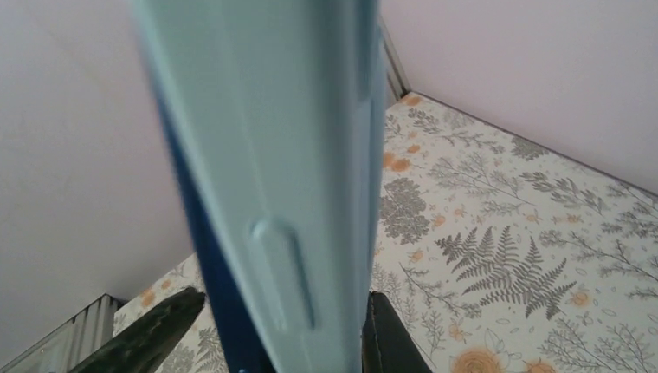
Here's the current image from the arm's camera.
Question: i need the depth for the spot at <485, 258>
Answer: 16.5 in or so.

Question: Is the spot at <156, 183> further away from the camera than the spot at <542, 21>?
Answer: yes

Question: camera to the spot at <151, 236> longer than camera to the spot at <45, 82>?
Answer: yes

